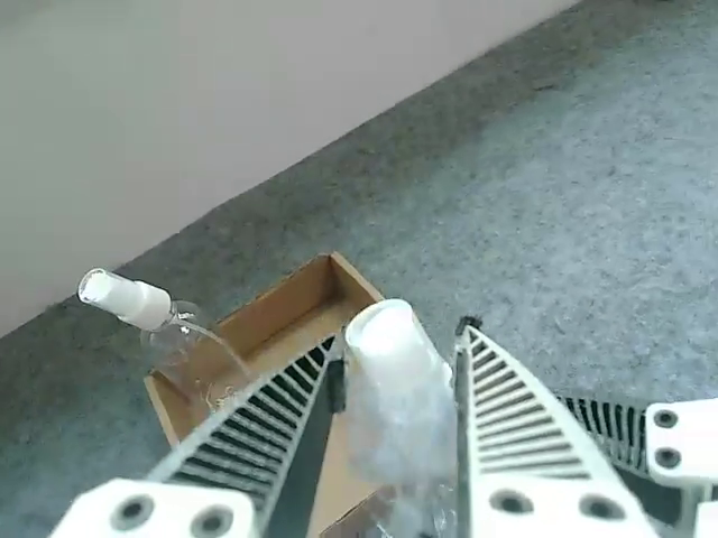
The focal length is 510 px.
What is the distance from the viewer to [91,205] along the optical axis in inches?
16.28

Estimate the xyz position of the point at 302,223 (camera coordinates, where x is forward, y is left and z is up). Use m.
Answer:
(0.443, 0.049, 0.039)

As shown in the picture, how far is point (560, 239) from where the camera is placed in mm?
374

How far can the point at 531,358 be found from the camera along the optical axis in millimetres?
320

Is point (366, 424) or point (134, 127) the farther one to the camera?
point (134, 127)

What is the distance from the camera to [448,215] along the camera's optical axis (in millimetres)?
413

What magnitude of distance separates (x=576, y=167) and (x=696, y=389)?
0.199m

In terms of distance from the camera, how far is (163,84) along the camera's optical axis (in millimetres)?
392

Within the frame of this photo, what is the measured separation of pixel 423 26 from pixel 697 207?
290mm

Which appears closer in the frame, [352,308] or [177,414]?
[177,414]

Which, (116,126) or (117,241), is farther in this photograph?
(117,241)

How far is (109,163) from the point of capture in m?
0.403

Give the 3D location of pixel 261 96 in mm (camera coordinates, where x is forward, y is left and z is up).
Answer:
(442, 84, 149)

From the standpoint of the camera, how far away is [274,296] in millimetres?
351

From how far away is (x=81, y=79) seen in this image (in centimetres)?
35.9

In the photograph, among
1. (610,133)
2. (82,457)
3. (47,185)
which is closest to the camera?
(82,457)

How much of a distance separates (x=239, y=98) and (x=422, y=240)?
0.197m

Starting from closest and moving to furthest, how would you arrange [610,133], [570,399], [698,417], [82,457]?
[698,417] → [570,399] → [82,457] → [610,133]

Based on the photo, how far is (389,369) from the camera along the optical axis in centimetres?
12.7

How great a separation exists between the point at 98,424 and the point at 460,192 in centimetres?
32.7

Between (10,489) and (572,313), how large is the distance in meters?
0.393

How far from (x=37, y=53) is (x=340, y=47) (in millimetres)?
237

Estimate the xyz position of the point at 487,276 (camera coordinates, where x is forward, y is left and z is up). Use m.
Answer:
(0.367, -0.094, -0.006)
